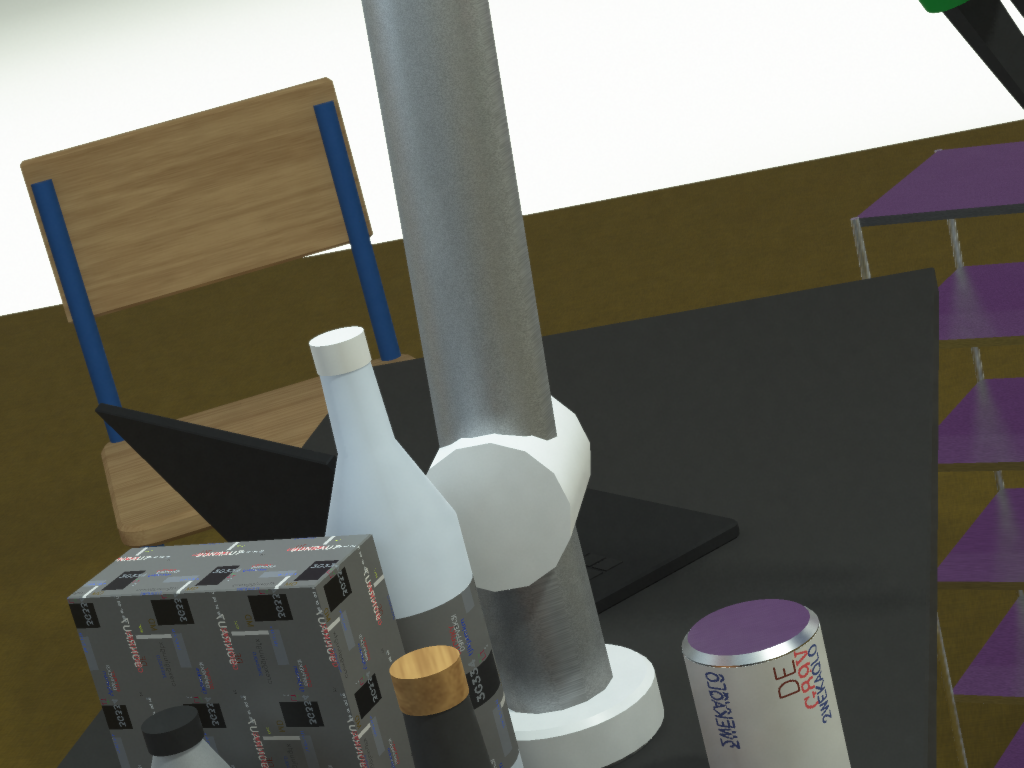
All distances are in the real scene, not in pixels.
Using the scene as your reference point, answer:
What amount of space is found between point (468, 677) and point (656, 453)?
61.3 cm

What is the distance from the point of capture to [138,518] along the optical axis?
2.566m

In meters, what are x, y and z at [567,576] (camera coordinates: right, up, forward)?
(0.032, -0.113, 1.273)

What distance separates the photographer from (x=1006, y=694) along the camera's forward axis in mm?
2319

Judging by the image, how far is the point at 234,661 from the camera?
1138 mm

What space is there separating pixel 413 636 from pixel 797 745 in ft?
0.698

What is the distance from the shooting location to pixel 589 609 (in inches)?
50.80

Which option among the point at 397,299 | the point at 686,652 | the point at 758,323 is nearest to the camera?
the point at 686,652

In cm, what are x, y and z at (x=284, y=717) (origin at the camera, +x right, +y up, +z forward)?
(-11.9, -17.4, 113.8)

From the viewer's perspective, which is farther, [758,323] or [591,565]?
[758,323]

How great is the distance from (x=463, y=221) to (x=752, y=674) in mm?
293

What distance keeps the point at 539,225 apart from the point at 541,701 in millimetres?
4365

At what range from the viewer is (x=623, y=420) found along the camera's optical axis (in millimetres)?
1880

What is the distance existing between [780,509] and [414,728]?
2.425ft

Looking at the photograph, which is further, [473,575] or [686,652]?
[473,575]

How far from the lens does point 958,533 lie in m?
3.114

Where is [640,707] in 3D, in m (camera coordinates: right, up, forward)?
(0.076, -0.191, 1.285)

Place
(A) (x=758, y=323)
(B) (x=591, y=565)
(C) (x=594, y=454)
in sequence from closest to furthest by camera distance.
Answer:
(B) (x=591, y=565)
(C) (x=594, y=454)
(A) (x=758, y=323)

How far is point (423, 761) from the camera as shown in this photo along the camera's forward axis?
0.905 metres

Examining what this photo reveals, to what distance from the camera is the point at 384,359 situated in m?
2.964

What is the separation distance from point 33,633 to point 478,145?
2.623 meters

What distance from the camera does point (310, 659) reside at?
1.116m
